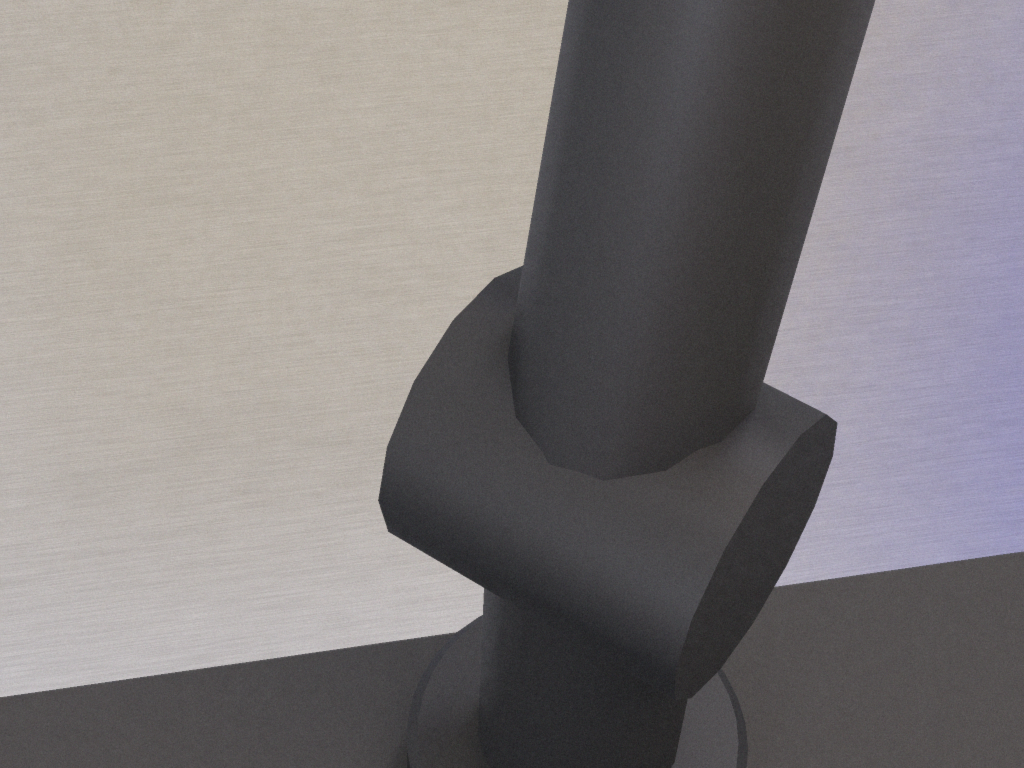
Input: Is pixel (800, 248) nearer than 0.77 m to the camera or not? (Y/N)
Output: Y
Input: Would you say pixel (479, 646) or pixel (397, 488) is farther from the camera?
Output: pixel (479, 646)
Input: What is the depth value of pixel (395, 633), in meters? Number only.
Output: 1.573
Input: Find the distance between pixel (599, 688) and the camera. Measure in meters. Number only.
Output: 0.576
Input: Camera distance of pixel (659, 764), in meters? Number only.
Output: 0.634
Input: Give me the range from the camera to pixel (602, 702). Measure in meters. Number only.
Output: 0.583
